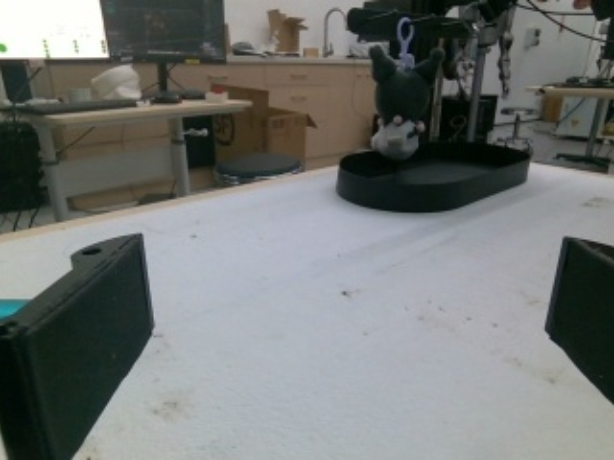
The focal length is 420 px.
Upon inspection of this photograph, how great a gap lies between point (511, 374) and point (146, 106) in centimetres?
155.6

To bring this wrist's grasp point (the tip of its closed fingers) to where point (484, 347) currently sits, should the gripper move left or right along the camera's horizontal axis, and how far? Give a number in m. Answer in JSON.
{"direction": "right", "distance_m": 0.082}

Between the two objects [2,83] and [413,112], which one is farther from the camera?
[2,83]

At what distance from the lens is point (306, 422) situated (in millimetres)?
170

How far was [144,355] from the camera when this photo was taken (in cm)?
21.0

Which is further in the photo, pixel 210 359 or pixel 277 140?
pixel 277 140

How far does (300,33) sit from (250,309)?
10.719ft

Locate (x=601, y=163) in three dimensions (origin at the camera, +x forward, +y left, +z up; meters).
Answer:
(3.117, -2.224, 0.499)

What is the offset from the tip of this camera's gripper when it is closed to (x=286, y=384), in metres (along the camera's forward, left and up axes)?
(0.077, 0.019, -0.063)

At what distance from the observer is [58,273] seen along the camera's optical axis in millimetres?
292

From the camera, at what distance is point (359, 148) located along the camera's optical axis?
3.54 meters

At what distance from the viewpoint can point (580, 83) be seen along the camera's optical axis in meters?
1.96

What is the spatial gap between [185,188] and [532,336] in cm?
204.3

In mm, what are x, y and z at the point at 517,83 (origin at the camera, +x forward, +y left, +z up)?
(4043, -2053, 1435)

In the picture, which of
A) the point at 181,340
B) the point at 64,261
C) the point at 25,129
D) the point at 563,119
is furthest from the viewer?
the point at 563,119

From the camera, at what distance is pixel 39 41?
1422mm

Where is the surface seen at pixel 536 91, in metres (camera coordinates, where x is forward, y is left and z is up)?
(1.878, -1.041, 0.632)

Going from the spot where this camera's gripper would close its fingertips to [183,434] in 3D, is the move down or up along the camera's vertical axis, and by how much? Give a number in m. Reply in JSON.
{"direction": "down", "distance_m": 0.074}

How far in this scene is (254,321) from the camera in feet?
0.78

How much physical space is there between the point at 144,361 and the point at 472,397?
0.510 feet

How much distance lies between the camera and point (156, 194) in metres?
2.53

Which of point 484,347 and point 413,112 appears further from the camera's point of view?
point 413,112

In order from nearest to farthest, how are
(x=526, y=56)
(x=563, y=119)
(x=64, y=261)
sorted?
(x=64, y=261) → (x=526, y=56) → (x=563, y=119)

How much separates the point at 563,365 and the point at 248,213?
0.29 metres

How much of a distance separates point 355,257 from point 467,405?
0.499 feet

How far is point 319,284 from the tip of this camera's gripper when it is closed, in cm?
16.7

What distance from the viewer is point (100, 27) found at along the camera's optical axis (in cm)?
156.3
